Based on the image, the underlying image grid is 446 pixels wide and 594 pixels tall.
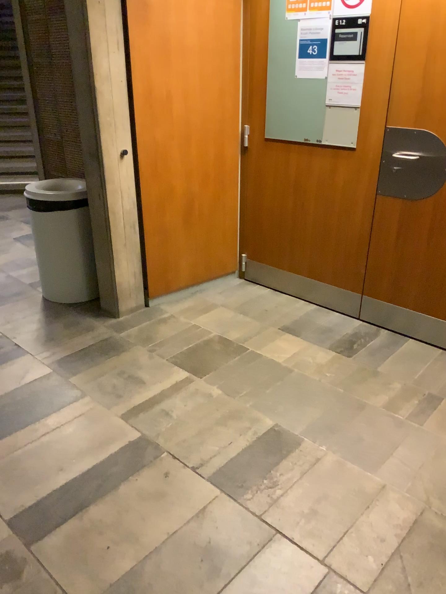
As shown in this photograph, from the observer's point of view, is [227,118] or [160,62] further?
[227,118]

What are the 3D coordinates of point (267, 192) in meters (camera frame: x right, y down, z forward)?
(0.30, -0.64, 3.24)

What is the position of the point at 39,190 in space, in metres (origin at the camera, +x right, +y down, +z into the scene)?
(-1.13, -0.62, 3.04)

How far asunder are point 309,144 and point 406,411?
1.60 meters

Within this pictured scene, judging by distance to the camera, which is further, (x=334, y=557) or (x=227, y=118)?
(x=227, y=118)

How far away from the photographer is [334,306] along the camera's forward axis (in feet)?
10.3

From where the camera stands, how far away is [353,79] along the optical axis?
2600 mm

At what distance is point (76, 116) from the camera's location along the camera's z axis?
265cm

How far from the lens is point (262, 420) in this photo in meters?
2.19

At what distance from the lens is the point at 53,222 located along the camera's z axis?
119 inches

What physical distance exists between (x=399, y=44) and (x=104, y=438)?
7.52ft

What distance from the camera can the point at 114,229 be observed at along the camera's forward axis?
9.50 ft

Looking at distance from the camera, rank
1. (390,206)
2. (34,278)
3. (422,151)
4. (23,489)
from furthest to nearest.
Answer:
(34,278), (390,206), (422,151), (23,489)

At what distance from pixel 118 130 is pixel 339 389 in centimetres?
180

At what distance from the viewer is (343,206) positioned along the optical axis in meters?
2.89

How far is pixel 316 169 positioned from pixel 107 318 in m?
1.57

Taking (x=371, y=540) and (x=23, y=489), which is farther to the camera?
(x=23, y=489)

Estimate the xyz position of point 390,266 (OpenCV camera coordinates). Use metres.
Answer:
(0.95, -0.13, 2.79)

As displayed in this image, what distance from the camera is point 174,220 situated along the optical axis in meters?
3.12

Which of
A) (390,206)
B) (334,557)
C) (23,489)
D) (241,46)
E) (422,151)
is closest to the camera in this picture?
(334,557)

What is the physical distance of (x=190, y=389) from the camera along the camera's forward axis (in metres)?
2.39

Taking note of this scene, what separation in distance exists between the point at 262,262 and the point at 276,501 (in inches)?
76.7

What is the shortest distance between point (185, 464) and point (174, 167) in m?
1.79
